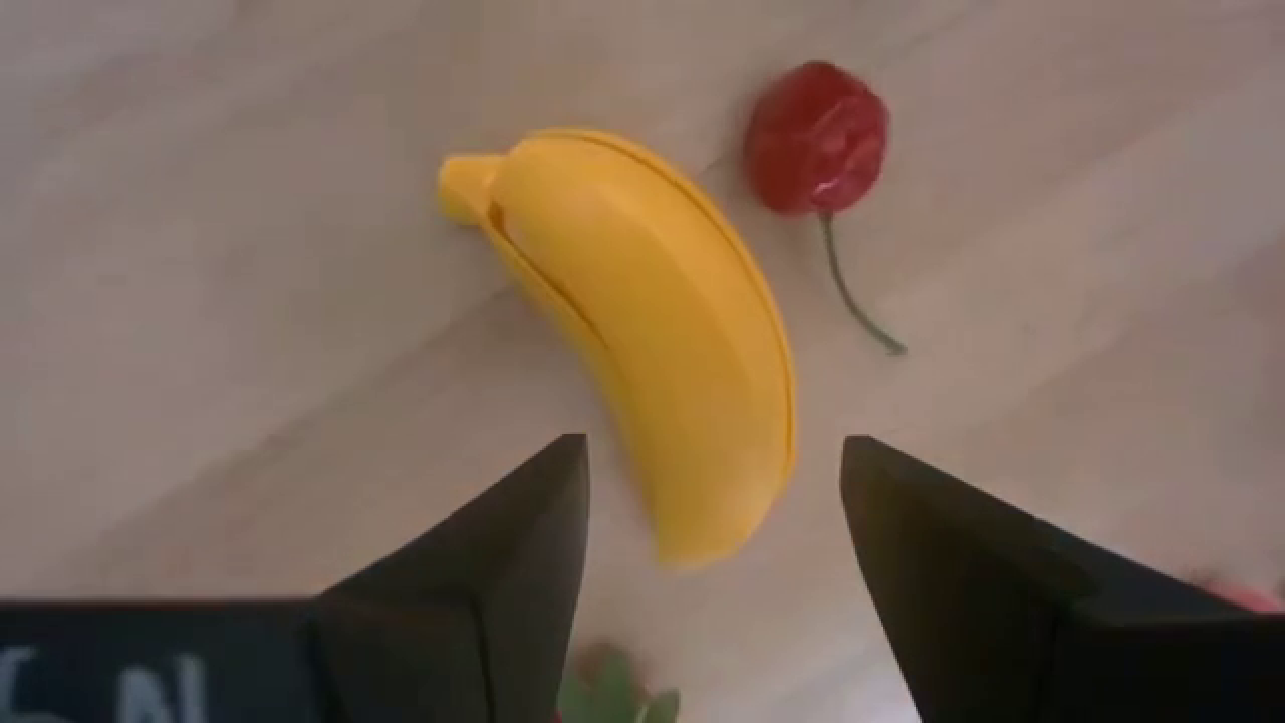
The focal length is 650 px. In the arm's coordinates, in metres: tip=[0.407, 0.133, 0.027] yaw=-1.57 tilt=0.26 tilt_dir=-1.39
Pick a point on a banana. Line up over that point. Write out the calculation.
Banana: pixel (647, 340)
Going straight down, the gripper lands at: (694, 461)
Offset right in the image ≈ -0.009 m
Offset up in the image ≈ 0.022 m
Image right, in the arm's axes = (cos(yaw), sin(yaw)) = (cos(-1.57), sin(-1.57)) = (0.001, -1.000)
Image up, in the arm's axes = (-sin(yaw), cos(yaw)) = (1.000, 0.001)
Move = offset right × image right + offset up × image up = -0.009 × (0.001, -1.000) + 0.022 × (1.000, 0.001) = (0.022, 0.009) m
Goal = tip + move = (0.407, 0.133) + (0.022, 0.009) = (0.429, 0.142) m
Distance to move = √(0.022² + 0.009²) = 0.024 m
Lined up to begin with (within 0.02 m)? 0.024 ≥ 0.02, so no
